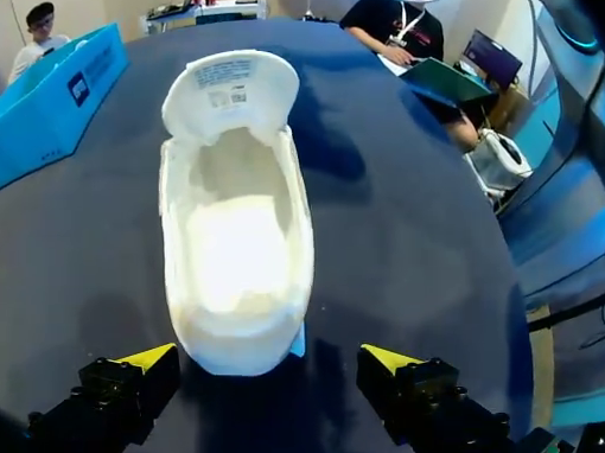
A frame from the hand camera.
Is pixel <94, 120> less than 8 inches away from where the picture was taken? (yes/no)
No

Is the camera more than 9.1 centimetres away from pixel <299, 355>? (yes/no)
Yes

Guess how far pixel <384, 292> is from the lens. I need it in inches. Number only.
8.9

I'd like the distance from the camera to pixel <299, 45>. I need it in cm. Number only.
51.0

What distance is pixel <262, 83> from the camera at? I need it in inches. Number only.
4.9

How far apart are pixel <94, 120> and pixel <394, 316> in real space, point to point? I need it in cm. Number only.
53.6

